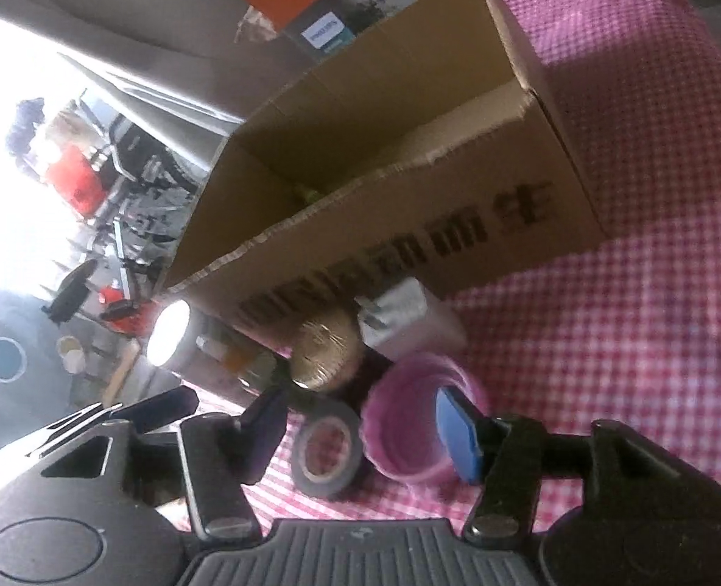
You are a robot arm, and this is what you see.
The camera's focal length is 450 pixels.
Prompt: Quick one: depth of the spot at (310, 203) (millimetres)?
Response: About 451mm.

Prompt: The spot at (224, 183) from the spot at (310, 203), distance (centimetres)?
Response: About 8.9cm.

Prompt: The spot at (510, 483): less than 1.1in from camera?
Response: No.

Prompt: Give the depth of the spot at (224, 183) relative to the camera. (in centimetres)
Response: About 41.6cm.

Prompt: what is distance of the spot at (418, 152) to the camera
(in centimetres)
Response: About 39.0cm.

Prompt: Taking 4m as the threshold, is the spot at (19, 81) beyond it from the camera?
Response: No.

